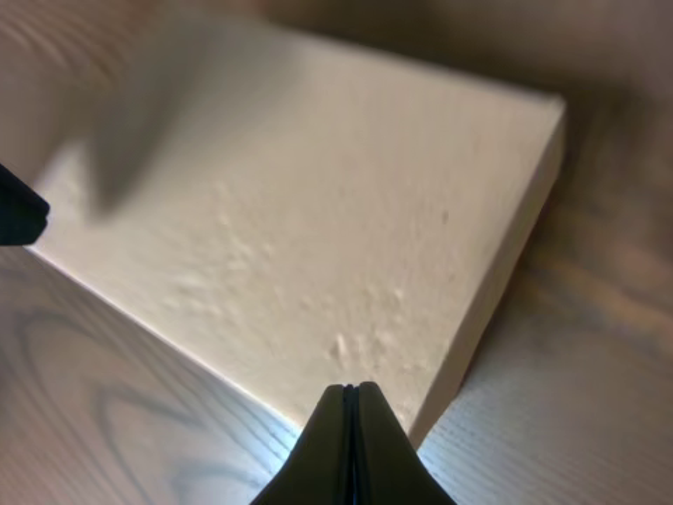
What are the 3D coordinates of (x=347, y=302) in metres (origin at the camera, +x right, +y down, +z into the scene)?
(0.004, 0.019, 0.170)

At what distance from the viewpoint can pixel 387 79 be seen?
7.12 inches

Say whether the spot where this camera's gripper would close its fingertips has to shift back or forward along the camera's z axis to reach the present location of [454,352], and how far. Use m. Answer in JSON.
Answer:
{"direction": "forward", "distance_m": 0.072}

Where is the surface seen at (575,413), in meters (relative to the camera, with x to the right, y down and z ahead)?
(0.122, 0.082, 0.226)

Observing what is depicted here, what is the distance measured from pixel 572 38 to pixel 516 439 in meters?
0.219

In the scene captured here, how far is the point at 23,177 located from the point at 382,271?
0.399m

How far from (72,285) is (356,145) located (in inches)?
12.21

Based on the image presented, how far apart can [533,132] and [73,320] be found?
0.373m

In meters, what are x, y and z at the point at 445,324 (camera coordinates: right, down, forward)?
(0.038, 0.025, 0.155)

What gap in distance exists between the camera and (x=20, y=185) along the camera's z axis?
0.171 m

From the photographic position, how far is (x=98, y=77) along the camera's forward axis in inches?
15.39

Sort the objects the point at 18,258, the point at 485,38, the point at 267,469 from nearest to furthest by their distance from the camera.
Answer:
the point at 485,38 → the point at 267,469 → the point at 18,258

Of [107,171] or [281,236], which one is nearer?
[281,236]

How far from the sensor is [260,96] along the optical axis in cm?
20.2

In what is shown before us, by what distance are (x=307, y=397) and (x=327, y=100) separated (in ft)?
0.391

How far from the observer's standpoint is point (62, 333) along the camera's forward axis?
382mm

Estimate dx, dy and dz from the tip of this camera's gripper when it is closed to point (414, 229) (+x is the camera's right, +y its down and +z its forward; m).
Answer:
(0.025, -0.043, 0.071)

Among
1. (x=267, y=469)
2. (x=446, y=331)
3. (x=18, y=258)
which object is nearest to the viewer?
(x=446, y=331)

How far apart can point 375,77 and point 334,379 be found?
0.119 metres

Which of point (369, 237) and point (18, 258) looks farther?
point (18, 258)

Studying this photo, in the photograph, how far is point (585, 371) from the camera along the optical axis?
0.740 feet

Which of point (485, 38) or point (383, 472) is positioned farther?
point (485, 38)

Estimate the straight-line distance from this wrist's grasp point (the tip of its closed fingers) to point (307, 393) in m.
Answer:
0.078

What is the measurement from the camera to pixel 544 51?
24.7 cm

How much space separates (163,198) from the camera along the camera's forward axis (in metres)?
0.210

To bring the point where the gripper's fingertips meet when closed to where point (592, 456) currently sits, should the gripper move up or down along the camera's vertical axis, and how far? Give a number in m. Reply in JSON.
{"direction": "down", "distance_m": 0.068}

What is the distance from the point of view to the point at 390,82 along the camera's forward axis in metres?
0.180
